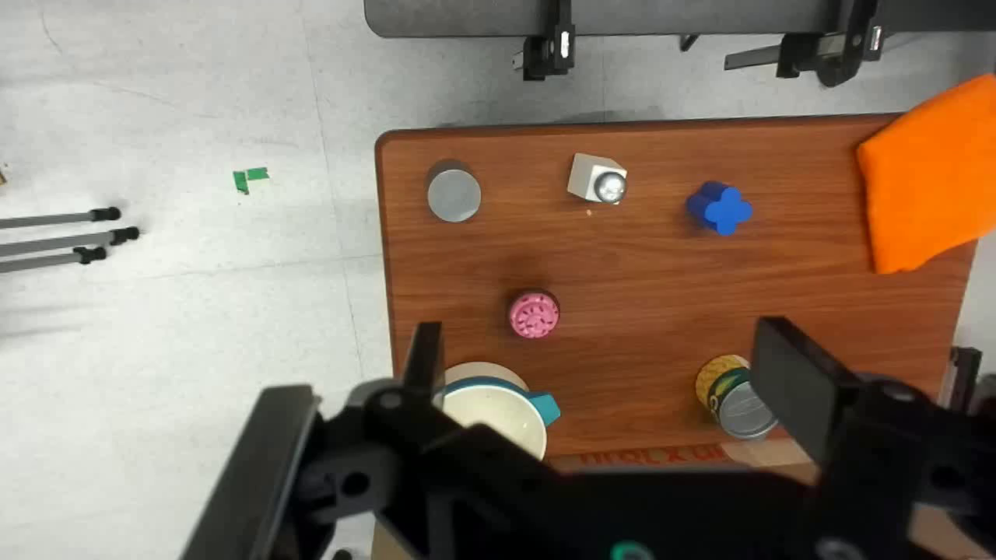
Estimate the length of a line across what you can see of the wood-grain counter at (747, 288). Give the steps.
Real size ~ 60.9 cm
Opposite edges: (388, 301), (967, 281)
Size in pixels = sqrt((967 - 388)**2 + (301 - 281)**2) = 579 px
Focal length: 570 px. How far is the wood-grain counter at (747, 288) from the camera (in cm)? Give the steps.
Distance from the camera = focal length * real size / size in pixels = 570 * 60.9 / 579 = 60.0 cm
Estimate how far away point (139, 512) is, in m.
1.458
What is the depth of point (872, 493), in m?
0.082
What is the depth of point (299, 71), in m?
1.140
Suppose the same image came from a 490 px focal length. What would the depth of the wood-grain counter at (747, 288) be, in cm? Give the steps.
Distance from the camera = focal length * real size / size in pixels = 490 * 60.9 / 579 = 51.5 cm
